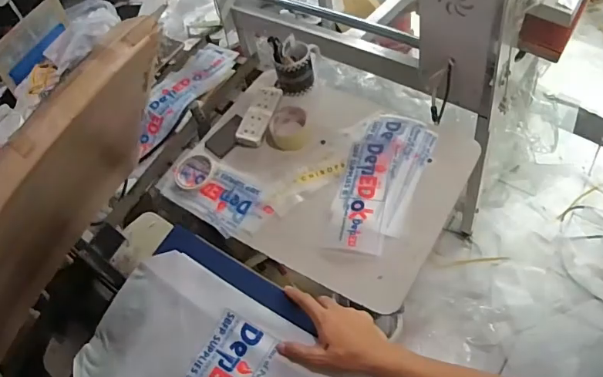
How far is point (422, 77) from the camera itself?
3.360 ft

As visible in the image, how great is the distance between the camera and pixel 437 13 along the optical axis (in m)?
0.857

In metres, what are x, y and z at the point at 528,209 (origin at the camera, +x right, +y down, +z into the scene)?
(0.784, 0.076, 1.518)

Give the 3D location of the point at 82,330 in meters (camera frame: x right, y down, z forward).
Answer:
(-0.401, 0.244, 0.754)

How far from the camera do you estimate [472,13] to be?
815mm

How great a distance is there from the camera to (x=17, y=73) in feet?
5.667

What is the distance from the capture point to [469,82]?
931 mm

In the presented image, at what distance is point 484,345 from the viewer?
1318mm

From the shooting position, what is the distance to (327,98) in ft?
3.220

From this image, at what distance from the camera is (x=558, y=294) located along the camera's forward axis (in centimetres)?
131.7

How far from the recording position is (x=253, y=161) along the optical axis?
0.928m

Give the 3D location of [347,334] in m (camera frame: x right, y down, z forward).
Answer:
(0.051, 0.175, 0.553)

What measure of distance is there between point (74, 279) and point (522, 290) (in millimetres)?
1255
